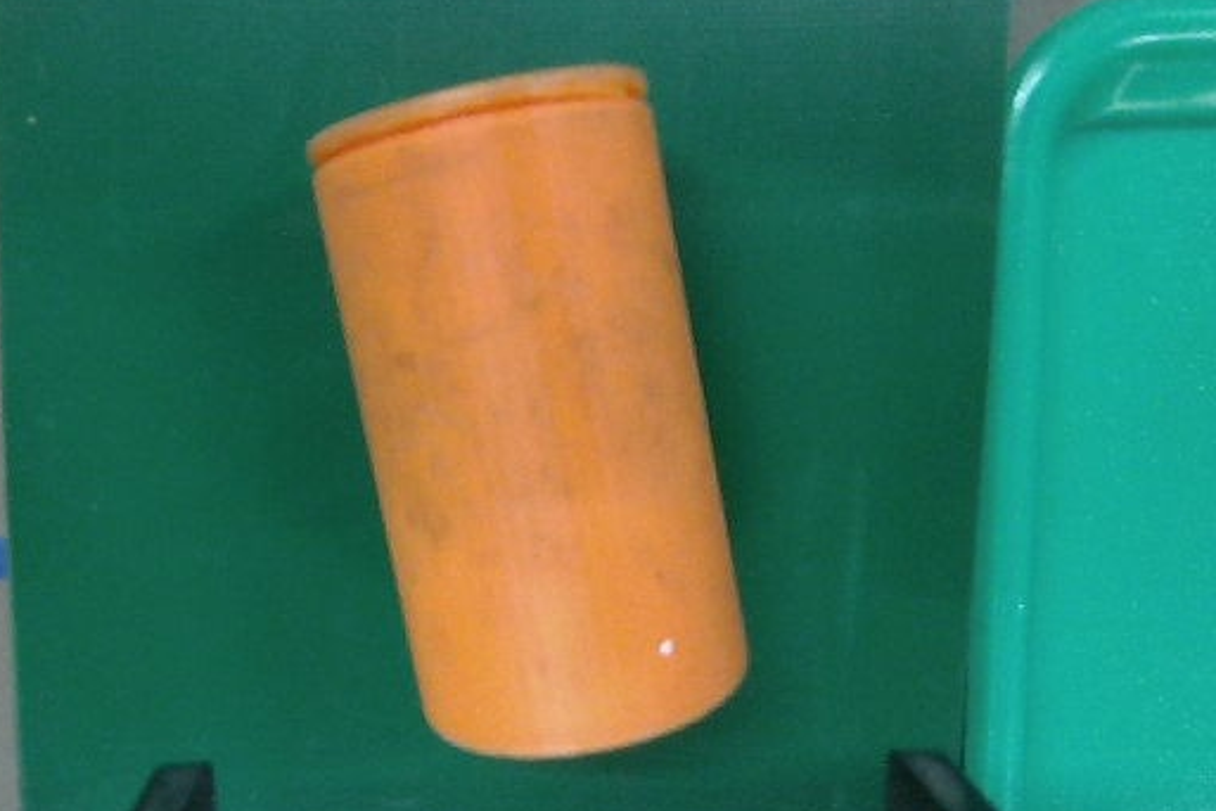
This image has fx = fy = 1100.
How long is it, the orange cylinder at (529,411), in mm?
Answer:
82 millimetres
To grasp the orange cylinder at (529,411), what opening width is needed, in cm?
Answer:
4.4 centimetres
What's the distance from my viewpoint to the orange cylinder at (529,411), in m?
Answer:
0.133 metres
